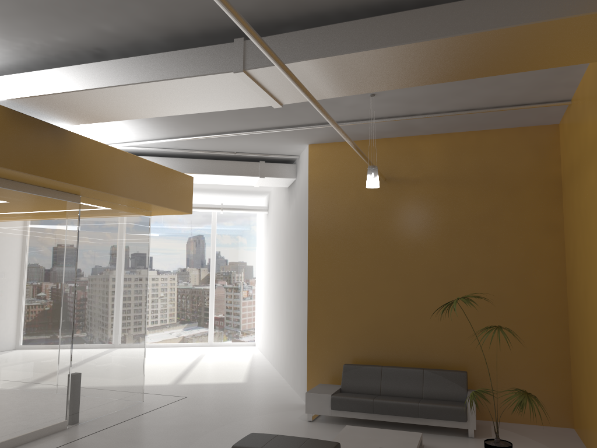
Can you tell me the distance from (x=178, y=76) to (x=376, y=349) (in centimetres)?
546

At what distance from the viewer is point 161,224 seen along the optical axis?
54.1ft

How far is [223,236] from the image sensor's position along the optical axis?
55.1 feet

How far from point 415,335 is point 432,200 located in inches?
86.2

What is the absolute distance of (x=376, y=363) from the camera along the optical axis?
27.7 feet

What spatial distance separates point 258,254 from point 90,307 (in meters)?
8.99

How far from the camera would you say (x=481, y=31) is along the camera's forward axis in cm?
415

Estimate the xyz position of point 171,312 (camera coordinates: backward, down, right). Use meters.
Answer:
(-16.24, 2.79, -4.00)

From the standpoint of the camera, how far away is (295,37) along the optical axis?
4681 mm

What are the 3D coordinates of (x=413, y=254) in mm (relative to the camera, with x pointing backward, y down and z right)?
(-8429, 499, 1868)

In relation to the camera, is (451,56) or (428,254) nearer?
(451,56)

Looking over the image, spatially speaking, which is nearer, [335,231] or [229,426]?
[229,426]

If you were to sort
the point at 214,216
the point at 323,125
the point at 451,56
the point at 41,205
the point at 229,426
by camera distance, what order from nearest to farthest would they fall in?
the point at 451,56, the point at 41,205, the point at 229,426, the point at 323,125, the point at 214,216

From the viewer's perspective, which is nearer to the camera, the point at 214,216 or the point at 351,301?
the point at 351,301

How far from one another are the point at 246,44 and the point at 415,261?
4.87 m

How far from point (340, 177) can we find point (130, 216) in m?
3.61

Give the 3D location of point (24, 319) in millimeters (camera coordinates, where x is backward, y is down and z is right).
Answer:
(-6577, 1213, -3489)

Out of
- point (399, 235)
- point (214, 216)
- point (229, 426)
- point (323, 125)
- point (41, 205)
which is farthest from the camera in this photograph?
point (214, 216)

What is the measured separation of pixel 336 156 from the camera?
29.7 feet

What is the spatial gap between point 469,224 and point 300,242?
10.1 ft

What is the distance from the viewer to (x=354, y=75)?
497 cm

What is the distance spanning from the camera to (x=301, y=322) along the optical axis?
9.37 m

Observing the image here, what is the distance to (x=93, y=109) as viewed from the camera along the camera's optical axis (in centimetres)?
603
